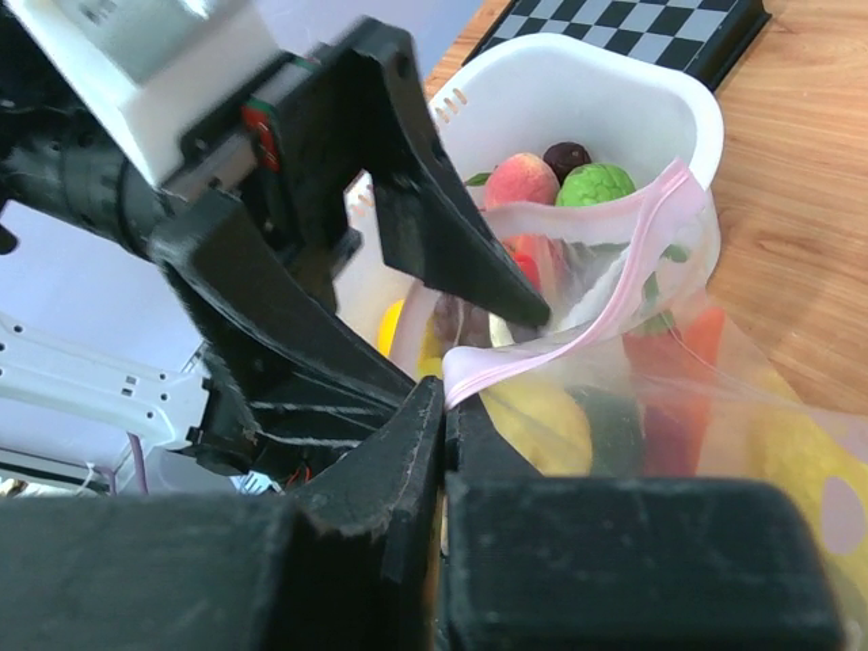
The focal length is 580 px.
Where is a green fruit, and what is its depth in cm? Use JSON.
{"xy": [598, 182], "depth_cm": 49.1}
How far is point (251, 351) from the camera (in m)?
0.175
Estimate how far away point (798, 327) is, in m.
0.426
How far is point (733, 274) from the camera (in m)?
0.469
